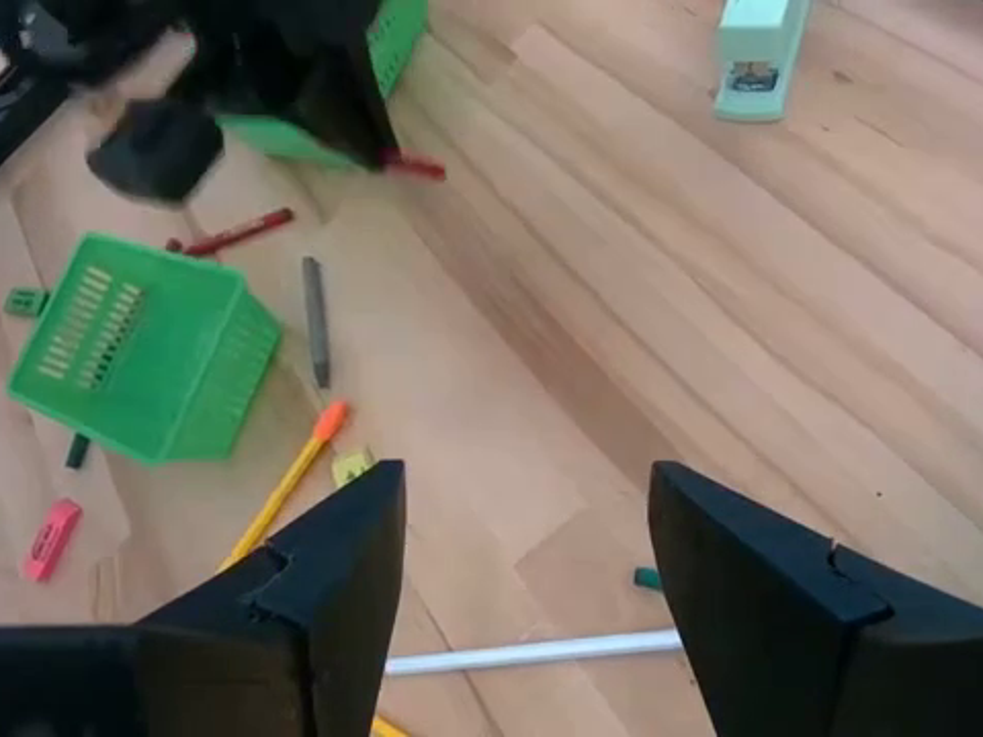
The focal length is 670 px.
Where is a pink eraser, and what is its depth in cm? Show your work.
Position in the image: (64, 512)
Opposite edges: (32, 577), (71, 500)
Apparent size = √((71 − 32)² + (577 − 500)²) = 86 px
True size ≈ 5.2 cm
Distance from the camera = focal length × true size / apparent size = 670 × 5.2 / 86 = 40.5 cm
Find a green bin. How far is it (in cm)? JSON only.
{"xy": [152, 347], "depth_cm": 44.6}
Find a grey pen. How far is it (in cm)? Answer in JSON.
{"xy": [316, 306], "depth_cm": 40.1}
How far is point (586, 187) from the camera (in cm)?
36.0
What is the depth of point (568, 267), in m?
0.35
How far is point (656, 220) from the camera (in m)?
0.34
